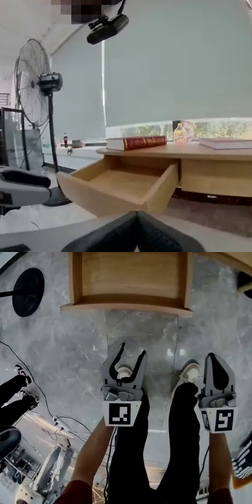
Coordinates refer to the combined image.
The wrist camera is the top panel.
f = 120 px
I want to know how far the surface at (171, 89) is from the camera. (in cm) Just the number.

108.5

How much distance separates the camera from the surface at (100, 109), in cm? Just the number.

161.6

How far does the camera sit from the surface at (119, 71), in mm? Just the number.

1448

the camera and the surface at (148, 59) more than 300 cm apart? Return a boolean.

False

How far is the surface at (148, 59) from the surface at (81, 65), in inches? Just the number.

47.1

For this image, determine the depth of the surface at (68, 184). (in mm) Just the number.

377

